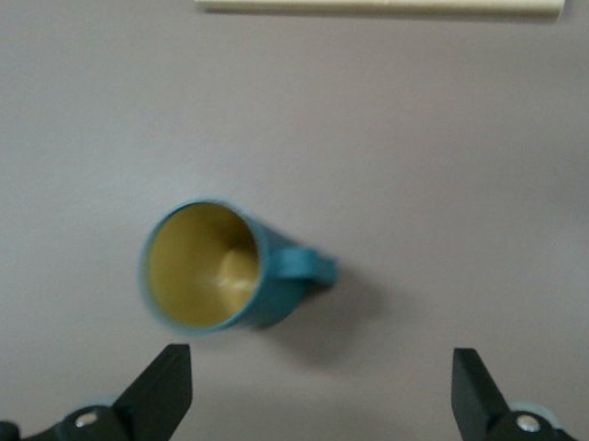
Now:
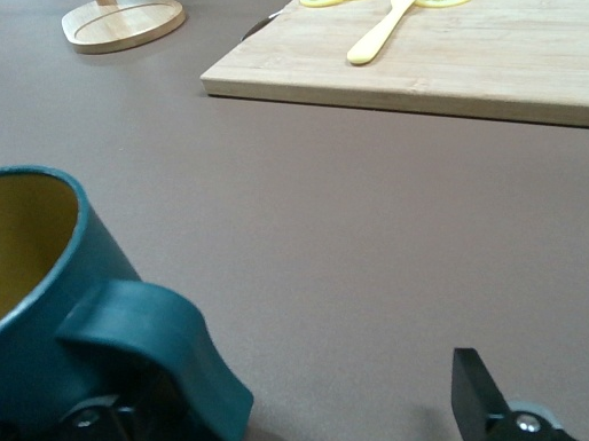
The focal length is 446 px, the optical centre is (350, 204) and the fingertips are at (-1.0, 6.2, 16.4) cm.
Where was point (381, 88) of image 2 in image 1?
[354, 1]
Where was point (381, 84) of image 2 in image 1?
out of view
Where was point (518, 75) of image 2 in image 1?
out of view
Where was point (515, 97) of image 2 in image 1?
[459, 3]
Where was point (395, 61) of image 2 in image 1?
out of view
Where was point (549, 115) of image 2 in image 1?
[486, 14]
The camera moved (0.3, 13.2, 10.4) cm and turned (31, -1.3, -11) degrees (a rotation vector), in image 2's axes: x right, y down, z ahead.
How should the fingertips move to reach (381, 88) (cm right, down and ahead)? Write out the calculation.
In image 1: (354, 1)
Lens distortion: small
With the camera's turn undone = (354, 1) rotated by (-31, 1.3, 11) degrees = (377, 259)
Disparity in y = 259 - 88 = 171 px
Pixels from centre = 259 - 204 = 55 px
Depth = (focal length * move down - pixels from centre * move ahead) / disparity = (446 * 13.2 - 55 * 10.4) / 171 = (5887.2 - 572) / 171 = 5315.2 / 171 = 31.1 cm
Right of the camera = (x - centre x) * depth / focal length = (381 - 350) * 31.1 / 446 = 2.2 cm
Down from the camera = (y - centre y) * depth / focal length = (88 - 204) * 31.1 / 446 = -8.1 cm
From the fingertips = (right, down, depth) - fingertips = (2.2, -8.1, 31.1) - (-1.0, 6.2, 16.4) = (3.2, -14.3, 14.7) cm
Is that point where the fingertips would close? no
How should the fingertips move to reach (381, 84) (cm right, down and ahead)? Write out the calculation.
In image 1: out of view, so can't triangulate
Depth by eye ≈ 31.8 cm
Right of the camera = (x - centre x) * depth / focal length = (381 - 350) * 31.8 / 446 = 2.2 cm
Down from the camera = (y - centre y) * depth / focal length = (84 - 204) * 31.8 / 446 = -8.6 cm
From the fingertips = (right, down, depth) - fingertips = (2.2, -8.6, 31.8) - (-1.0, 6.2, 16.4) = (3.2, -14.8, 15.4) cm
Is that point where the fingertips would close? no
